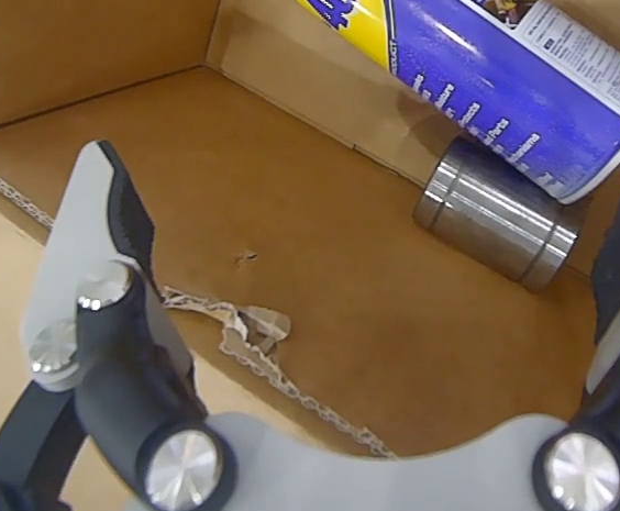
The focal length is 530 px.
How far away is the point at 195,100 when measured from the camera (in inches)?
11.45

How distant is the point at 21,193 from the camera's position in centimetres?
20.9

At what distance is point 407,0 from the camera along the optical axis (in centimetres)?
18.5

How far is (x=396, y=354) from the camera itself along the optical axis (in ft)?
0.67

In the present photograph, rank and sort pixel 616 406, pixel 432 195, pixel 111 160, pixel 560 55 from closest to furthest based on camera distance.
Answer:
1. pixel 616 406
2. pixel 111 160
3. pixel 560 55
4. pixel 432 195

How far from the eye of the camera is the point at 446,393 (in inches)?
7.77

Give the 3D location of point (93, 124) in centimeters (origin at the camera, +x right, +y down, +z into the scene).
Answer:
(-9.9, -5.9, 24.9)

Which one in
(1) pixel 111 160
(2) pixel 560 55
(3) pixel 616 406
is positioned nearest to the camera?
(3) pixel 616 406

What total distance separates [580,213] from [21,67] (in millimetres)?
246

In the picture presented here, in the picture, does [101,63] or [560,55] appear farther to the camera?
[101,63]

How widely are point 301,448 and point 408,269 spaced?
0.579ft

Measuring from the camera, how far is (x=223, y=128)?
0.28m

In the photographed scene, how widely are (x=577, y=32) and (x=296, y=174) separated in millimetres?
149

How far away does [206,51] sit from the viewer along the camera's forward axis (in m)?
0.31

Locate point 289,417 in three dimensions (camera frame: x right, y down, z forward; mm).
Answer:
(-6, 49, 184)

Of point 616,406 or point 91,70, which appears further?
point 91,70

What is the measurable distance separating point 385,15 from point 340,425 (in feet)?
0.48

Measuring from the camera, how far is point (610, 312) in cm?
8.9

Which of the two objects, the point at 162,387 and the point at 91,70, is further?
the point at 91,70

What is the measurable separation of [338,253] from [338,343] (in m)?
0.05

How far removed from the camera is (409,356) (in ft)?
0.67

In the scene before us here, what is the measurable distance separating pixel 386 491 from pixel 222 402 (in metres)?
0.13

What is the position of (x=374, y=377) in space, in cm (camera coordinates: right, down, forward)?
(2.2, 4.1, 19.5)
